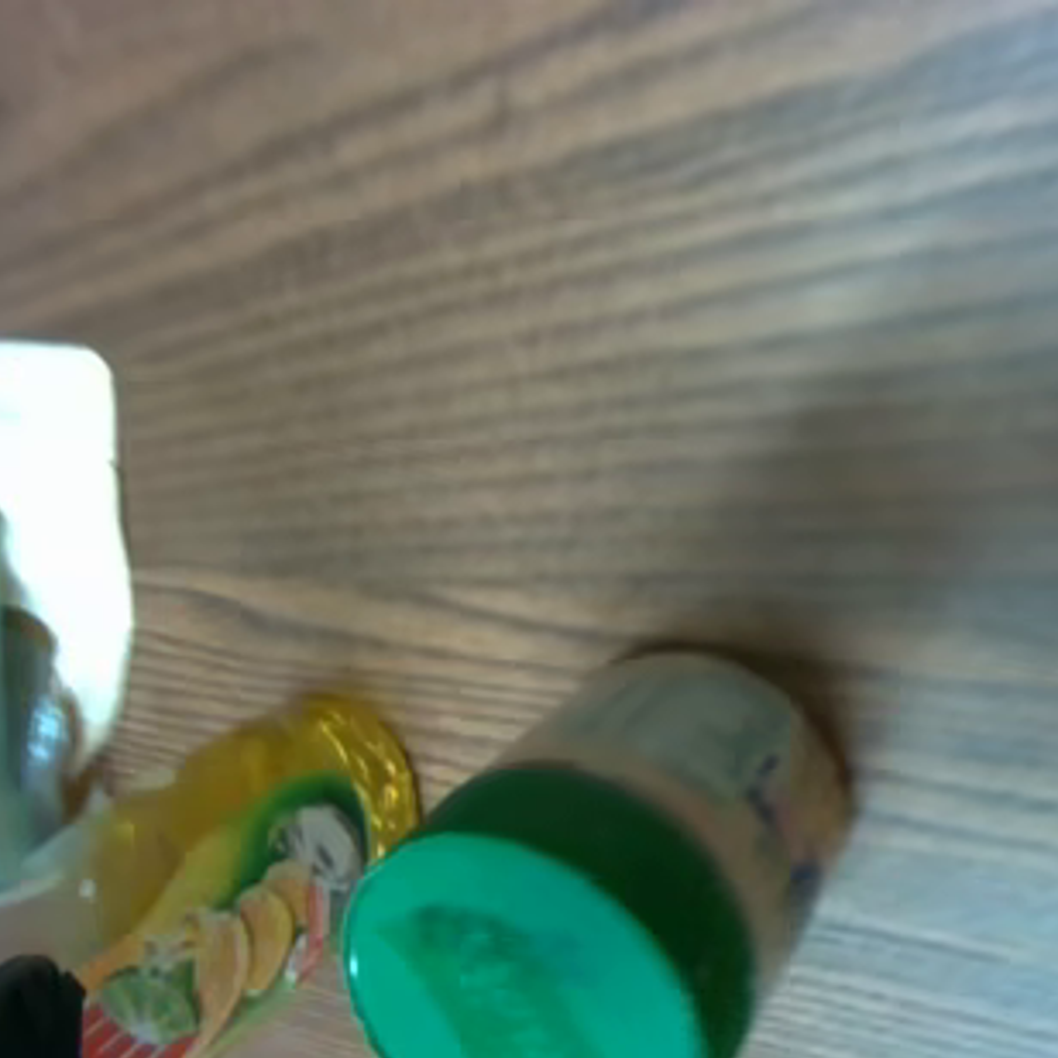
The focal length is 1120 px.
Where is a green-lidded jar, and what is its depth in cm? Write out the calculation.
Location: (578, 922)
Edges: (434, 812), (760, 995)
Apparent size = sqrt((760 - 434)**2 + (995 - 812)**2) = 374 px
Real size ~ 5.9 cm
Depth = focal length * real size / apparent size = 1120 * 5.9 / 374 = 17.7 cm
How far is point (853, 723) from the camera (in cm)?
22.8
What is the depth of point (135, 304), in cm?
26.9
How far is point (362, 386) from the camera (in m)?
0.25
